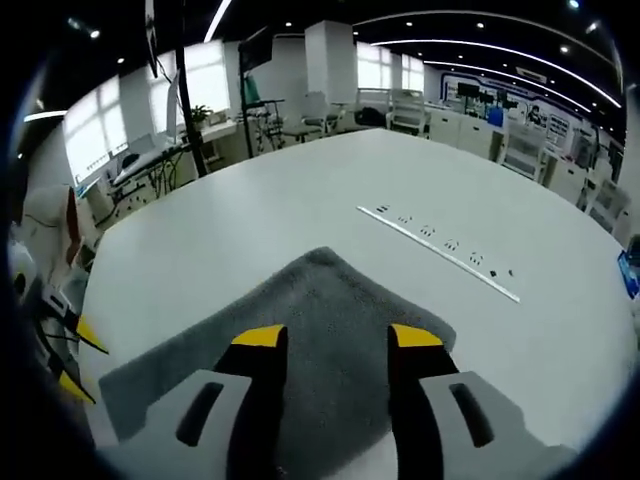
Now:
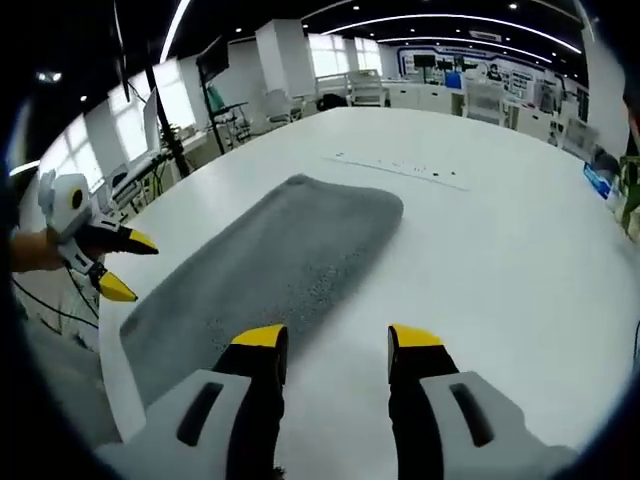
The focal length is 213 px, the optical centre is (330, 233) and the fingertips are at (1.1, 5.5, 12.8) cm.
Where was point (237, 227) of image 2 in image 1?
[242, 311]
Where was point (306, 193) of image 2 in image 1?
[332, 284]
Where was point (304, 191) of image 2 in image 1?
[330, 280]
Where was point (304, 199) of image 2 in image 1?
[329, 293]
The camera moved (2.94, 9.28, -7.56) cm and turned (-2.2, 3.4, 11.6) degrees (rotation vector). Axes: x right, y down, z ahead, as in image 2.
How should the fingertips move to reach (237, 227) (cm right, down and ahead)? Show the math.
Match in image 1: (242, 311)
Lens distortion: too large to triangulate
Depth by eye ≈ 25.7 cm
Right of the camera ≈ -12.0 cm
Down from the camera ≈ -0.8 cm
From the fingertips = (right, down, depth) − fingertips = (-12.0, -0.8, 25.7) − (1.1, 5.5, 12.8) = (-13.1, -6.3, 12.9) cm
Between the fingers? no
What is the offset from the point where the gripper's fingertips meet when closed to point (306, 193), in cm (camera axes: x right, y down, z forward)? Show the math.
Match in image 1: (332, 284)
Lens distortion: small
Without the rotation = (332, 284) rotated by (2.2, -3.4, -11.6) degrees = (329, 275)
Parallax in y = 275 − 193 = 82 px
Pixels from centre = 275 − 233 = 42 px
Depth = (focal length × move down − pixels from centre × move ahead) ÷ parallax = (213 × 9.28 − 42 × (-7.56)) ÷ 82 = (1976.64 − (-317.52)) ÷ 82 = 2294.16 ÷ 82 = 28.0 cm
Right of the camera = (x − centre x) × depth ÷ focal length = (306 − 330) × 28.0 ÷ 213 = -3.2 cm
Down from the camera = (y − centre y) × depth ÷ focal length = (193 − 233) × 28.0 ÷ 213 = -5.3 cm
From the fingertips = (right, down, depth) − fingertips = (-3.2, -5.3, 28.0) − (1.1, 5.5, 12.8) = (-4.3, -10.8, 15.2) cm
Between the fingers? no
